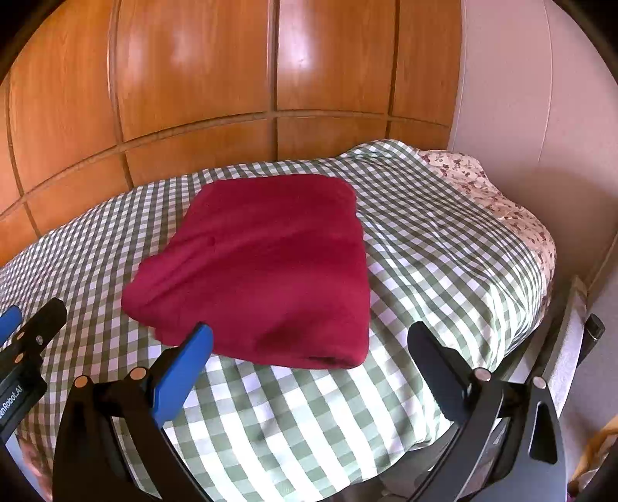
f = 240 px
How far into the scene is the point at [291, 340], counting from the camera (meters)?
The depth is 0.158 m.
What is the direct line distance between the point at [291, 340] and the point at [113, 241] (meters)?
approx 0.382 m
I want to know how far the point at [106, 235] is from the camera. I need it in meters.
About 0.333 m.
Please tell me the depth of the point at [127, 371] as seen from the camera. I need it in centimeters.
About 16.3 cm from the camera.
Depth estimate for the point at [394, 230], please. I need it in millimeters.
About 369 mm.
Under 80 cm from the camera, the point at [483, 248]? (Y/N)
Y
